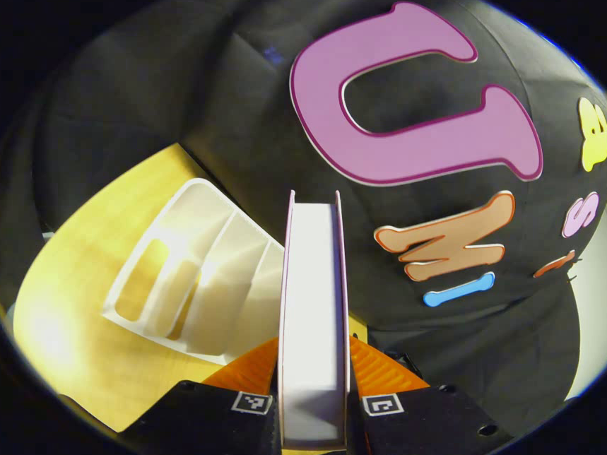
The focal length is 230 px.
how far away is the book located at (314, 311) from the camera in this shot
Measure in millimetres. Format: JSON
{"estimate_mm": 113}

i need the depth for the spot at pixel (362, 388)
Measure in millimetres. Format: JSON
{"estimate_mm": 71}

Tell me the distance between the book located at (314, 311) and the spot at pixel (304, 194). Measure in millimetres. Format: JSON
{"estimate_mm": 319}

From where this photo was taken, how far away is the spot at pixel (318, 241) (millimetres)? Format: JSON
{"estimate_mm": 142}

